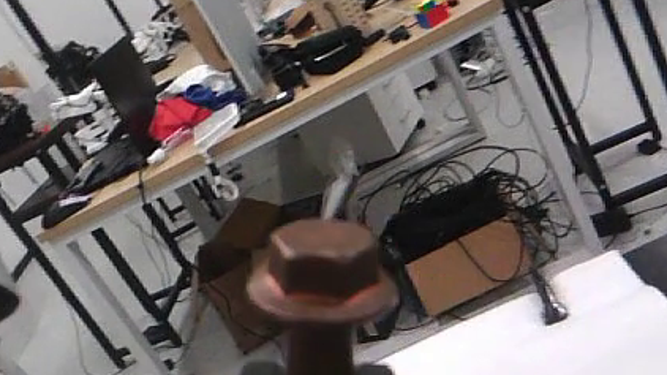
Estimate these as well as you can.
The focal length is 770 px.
[INFO] foreground pick, the copper bolt at [321, 282] vs the cardboard box at [486, 258]: The copper bolt
[INFO] the cardboard box at [486, 258] tip-to-tip length: 0.30 m
[INFO] the cardboard box at [486, 258] breadth: 0.16 m
